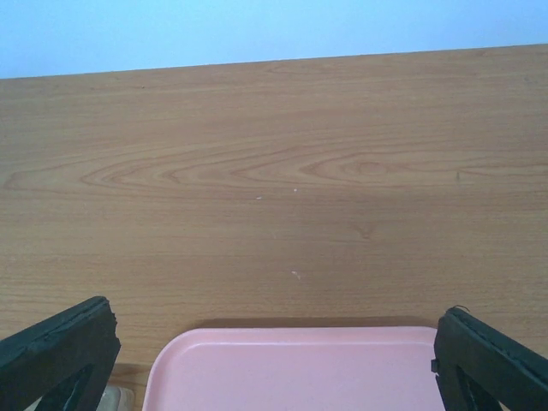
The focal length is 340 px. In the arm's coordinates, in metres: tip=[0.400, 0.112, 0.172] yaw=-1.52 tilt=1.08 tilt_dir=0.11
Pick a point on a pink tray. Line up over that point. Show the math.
Pink tray: pixel (233, 368)
Where the gripper would land: (305, 394)
Gap right in the image ≈ -0.050 m
Gap up in the image ≈ 0.016 m
Image right, in the arm's axes = (cos(yaw), sin(yaw)) = (cos(-1.52), sin(-1.52)) = (0.051, -0.999)
Image up, in the arm's axes = (-sin(yaw), cos(yaw)) = (0.999, 0.051)
Move = gap right · image right + gap up · image up = -0.050 · (0.051, -0.999) + 0.016 · (0.999, 0.051) = (0.013, 0.051) m
Goal = tip + move = (0.400, 0.112) + (0.013, 0.051) = (0.413, 0.163) m
Length of the move = √(0.013² + 0.051²) = 0.053 m
Already lined up (within 0.02 m)? 0.053 ≥ 0.02, so no
